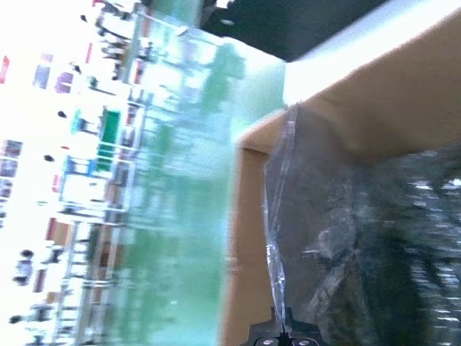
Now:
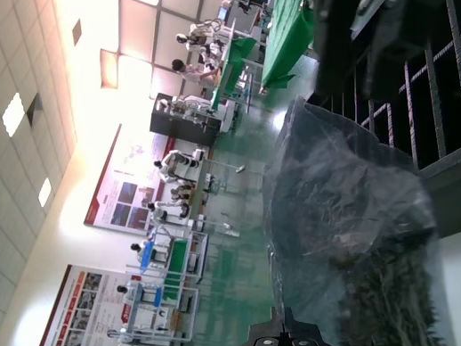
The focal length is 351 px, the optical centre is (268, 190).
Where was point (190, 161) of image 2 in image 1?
[122, 13]
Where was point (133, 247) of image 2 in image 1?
[59, 114]
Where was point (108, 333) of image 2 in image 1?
[37, 202]
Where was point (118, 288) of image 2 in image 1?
[44, 157]
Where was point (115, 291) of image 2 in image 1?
[40, 159]
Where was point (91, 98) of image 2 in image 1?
out of view
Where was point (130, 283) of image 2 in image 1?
[58, 152]
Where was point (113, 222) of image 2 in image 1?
[34, 84]
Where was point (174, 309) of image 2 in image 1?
[109, 182]
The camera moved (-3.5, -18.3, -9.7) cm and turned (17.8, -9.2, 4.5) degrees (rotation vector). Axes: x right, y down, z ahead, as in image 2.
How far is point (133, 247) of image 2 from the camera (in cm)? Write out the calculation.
In image 1: (59, 114)
Lens distortion: small
With the camera's turn undone = (59, 114) rotated by (-17.8, 9.2, -4.5) degrees = (131, 239)
Parallax in y = 239 - 247 = -8 px, too small to triangulate
Depth ≈ 685.1 cm
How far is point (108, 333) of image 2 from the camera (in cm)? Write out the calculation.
In image 1: (37, 202)
Lens distortion: small
With the camera's turn undone = (37, 202) rotated by (-17.8, 9.2, -4.5) degrees = (105, 326)
Parallax in y = 326 - 333 = -7 px, too small to triangulate
Depth ≈ 668.0 cm
